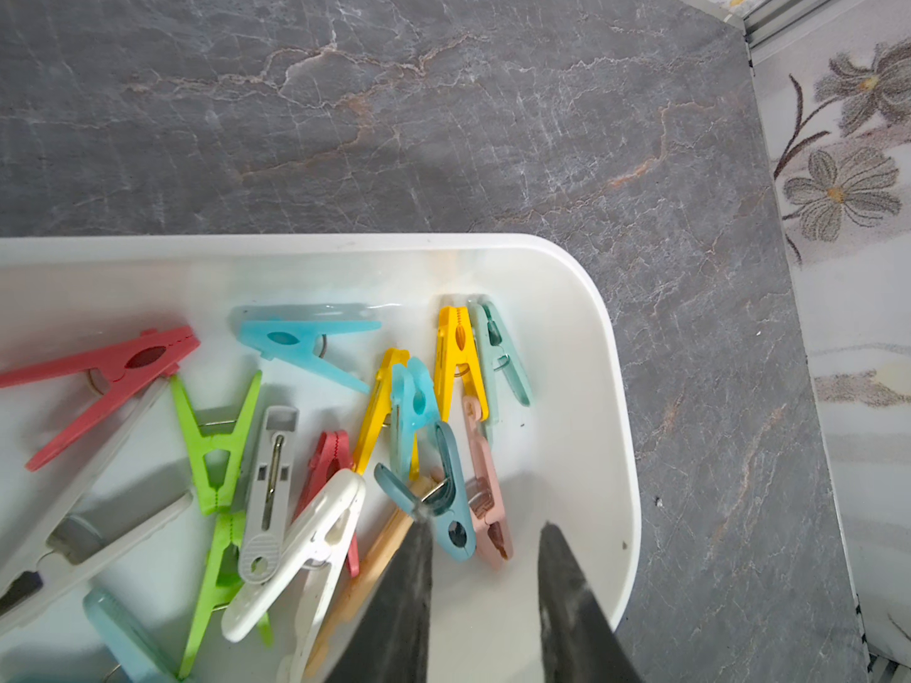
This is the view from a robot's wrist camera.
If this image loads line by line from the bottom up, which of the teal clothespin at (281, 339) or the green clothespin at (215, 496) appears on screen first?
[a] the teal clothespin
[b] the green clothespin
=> [b]
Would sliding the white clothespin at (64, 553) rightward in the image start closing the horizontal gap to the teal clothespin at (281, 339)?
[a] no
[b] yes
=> [b]
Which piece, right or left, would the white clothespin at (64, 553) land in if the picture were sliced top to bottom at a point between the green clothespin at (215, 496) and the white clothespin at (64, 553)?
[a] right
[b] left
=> [b]
